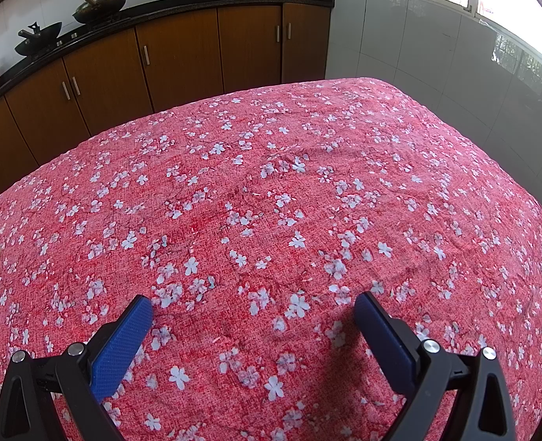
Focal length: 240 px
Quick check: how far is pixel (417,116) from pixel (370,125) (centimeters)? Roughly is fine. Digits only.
12
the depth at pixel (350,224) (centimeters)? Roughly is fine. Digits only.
15
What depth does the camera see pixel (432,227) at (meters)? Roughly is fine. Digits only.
0.15
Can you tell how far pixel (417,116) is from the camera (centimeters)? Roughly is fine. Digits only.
28
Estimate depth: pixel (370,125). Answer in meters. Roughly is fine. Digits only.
0.24
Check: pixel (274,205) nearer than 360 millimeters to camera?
yes
